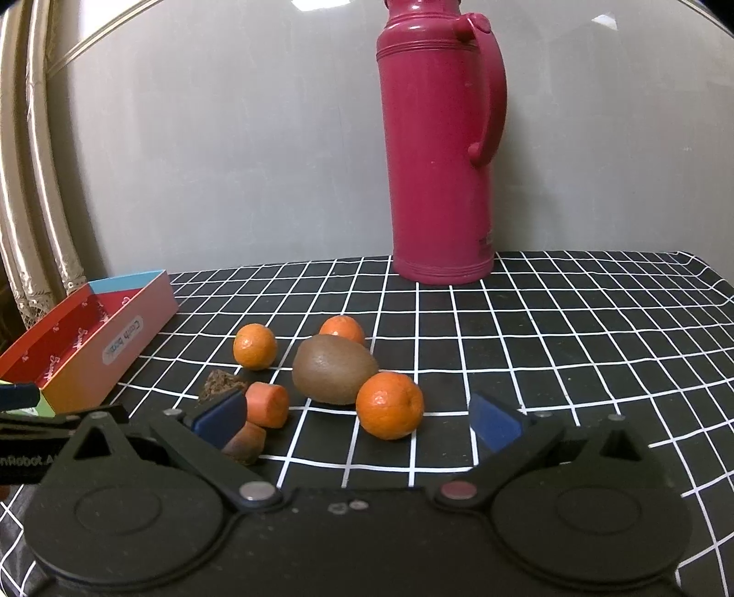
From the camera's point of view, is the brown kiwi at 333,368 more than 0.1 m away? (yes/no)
yes

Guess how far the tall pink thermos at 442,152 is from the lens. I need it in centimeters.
32.2 cm

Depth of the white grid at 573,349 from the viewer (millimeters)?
258 mm

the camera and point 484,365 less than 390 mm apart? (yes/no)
yes

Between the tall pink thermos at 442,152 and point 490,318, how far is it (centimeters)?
17.8 cm

